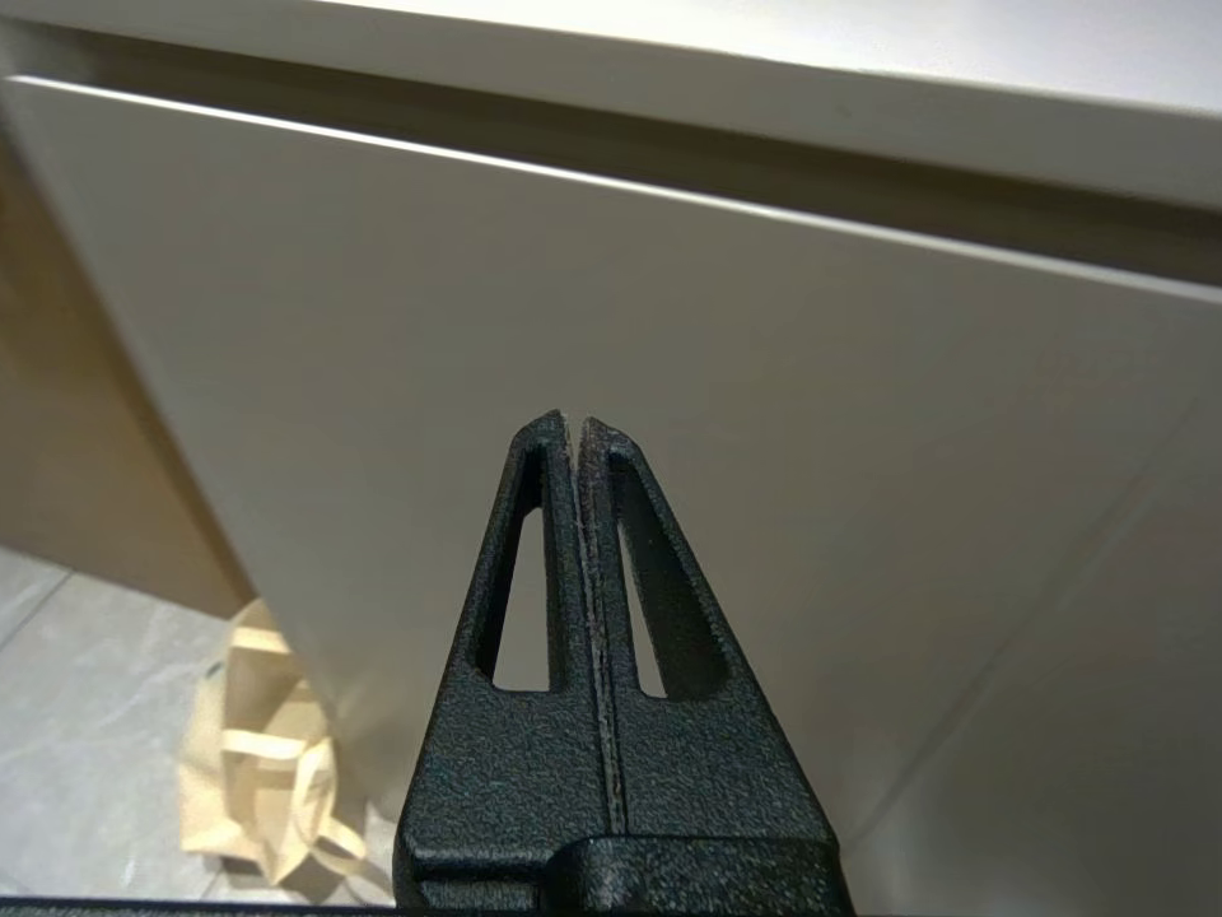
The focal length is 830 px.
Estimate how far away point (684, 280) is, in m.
0.322
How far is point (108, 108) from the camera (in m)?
0.403
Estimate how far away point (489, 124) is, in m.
0.317
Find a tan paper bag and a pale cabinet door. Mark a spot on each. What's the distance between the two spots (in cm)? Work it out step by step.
Tan paper bag: pixel (265, 753), depth ≈ 89.0 cm
Pale cabinet door: pixel (710, 419), depth ≈ 36.9 cm
Difference across the image ≈ 48.0 cm
Depth difference = 89.0 - 36.9 = 52.1 cm
Total distance = sqrt(difference across the image^2 + depth difference^2) = sqrt(48.0^2 + 52.1^2) = 70.8 cm
